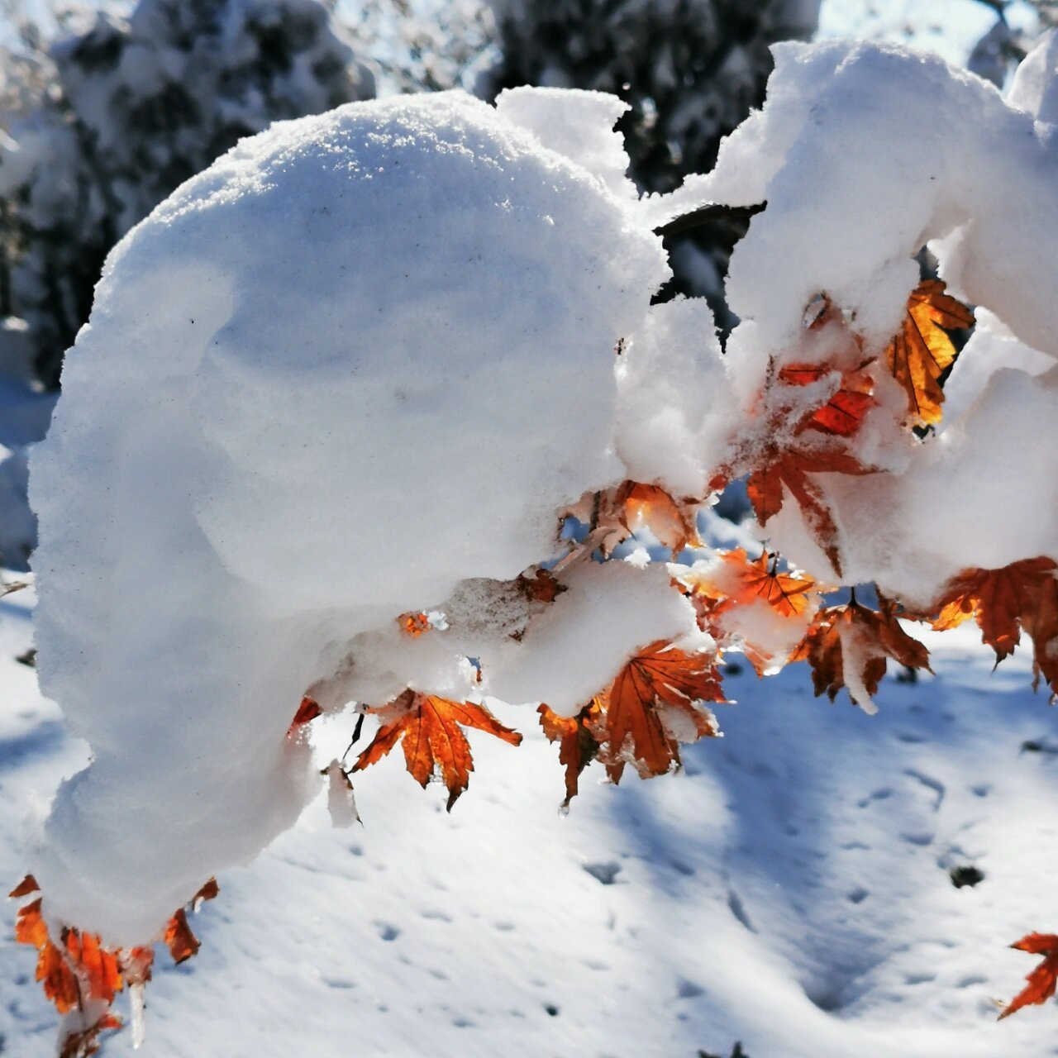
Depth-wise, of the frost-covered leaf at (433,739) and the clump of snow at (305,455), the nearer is the clump of snow.
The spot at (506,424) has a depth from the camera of 45.6 cm.
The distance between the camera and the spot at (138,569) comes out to 48.8 cm.
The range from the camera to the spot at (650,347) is 48.2 cm.
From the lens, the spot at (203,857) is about 51.8 cm away.
